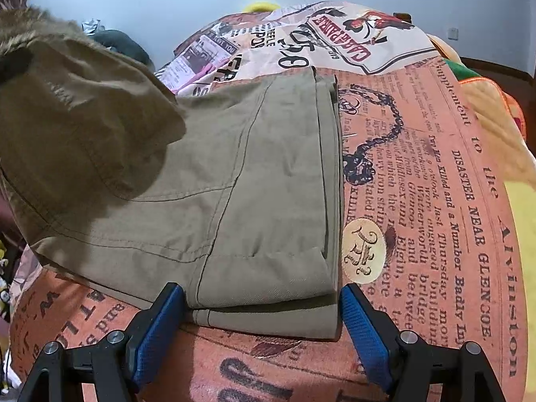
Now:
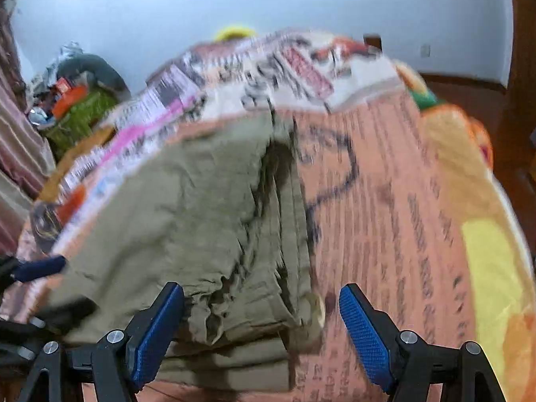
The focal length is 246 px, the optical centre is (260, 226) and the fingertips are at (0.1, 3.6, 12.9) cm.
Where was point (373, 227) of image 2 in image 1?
[424, 174]
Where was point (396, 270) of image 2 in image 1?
[449, 214]
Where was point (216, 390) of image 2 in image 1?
[265, 335]
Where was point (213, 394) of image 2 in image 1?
[264, 339]
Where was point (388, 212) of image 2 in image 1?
[435, 162]
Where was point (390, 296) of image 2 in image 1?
[446, 238]
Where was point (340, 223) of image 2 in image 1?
[392, 165]
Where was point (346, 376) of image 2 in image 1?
[410, 319]
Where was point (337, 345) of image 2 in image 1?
[400, 284]
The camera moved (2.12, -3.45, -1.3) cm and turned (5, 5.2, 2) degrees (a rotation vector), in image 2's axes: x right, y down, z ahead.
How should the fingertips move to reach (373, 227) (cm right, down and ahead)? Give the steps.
In image 1: (424, 174)
Lens distortion: too large to triangulate
Estimated depth ≈ 19.7 cm
Right of the camera ≈ 9.8 cm
Down from the camera ≈ 0.1 cm
Offset = (right, down, depth) - fingertips = (9.8, 0.1, 19.7) - (0.1, 3.6, 12.9) = (9.7, -3.5, 6.8) cm
Between the fingers? no
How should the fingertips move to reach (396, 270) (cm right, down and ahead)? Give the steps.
In image 1: (449, 214)
Lens distortion: too large to triangulate
Estimated depth ≈ 16.9 cm
Right of the camera ≈ 10.6 cm
Down from the camera ≈ 3.4 cm
Offset = (right, down, depth) - fingertips = (10.6, 3.4, 16.9) - (0.1, 3.6, 12.9) = (10.5, -0.2, 4.0) cm
Between the fingers? no
